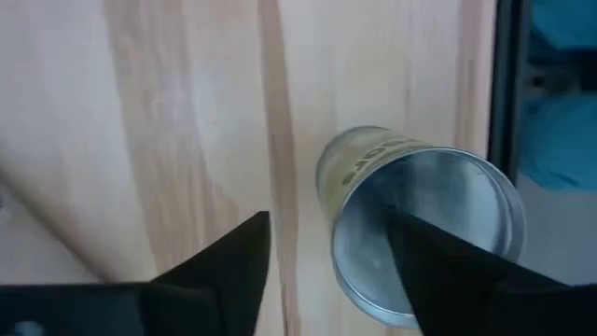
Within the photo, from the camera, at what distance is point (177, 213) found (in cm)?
20.7

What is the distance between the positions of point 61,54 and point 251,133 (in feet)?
0.403

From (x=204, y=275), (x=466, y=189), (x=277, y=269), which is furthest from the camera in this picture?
(x=277, y=269)

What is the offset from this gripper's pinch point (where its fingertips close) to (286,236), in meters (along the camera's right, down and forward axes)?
(-0.020, 0.027, 0.105)

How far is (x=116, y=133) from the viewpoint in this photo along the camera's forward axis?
193 mm

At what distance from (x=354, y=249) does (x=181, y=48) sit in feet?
0.511

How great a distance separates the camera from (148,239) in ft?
0.691

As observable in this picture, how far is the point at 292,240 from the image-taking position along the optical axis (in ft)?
0.705

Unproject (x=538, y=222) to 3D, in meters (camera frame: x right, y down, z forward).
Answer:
(0.172, 0.037, 0.217)

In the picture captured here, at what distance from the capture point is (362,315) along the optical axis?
23.4 cm

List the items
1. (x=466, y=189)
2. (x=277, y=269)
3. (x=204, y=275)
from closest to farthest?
1. (x=204, y=275)
2. (x=466, y=189)
3. (x=277, y=269)

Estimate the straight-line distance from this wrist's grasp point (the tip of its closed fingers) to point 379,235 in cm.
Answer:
2.1

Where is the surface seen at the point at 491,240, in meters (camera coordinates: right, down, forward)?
(0.070, 0.025, 0.110)

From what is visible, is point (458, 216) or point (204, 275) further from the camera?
point (458, 216)

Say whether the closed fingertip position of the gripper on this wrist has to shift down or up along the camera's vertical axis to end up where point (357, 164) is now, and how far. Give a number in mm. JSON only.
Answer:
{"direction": "up", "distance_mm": 21}

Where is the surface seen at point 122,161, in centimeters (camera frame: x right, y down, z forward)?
(-11.7, -0.7, 19.7)

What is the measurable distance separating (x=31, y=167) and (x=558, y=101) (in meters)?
0.348

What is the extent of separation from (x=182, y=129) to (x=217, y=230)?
2.86 inches

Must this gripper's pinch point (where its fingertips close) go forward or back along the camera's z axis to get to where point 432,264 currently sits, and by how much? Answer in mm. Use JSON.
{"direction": "back", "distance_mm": 32}

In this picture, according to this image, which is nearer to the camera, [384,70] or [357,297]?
[357,297]

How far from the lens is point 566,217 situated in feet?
0.712

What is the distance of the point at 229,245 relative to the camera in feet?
0.248

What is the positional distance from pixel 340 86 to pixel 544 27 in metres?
0.131

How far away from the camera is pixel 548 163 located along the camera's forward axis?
0.672 ft

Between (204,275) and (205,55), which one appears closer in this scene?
(204,275)

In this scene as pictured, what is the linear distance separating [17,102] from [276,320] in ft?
0.743

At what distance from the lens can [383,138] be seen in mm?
134
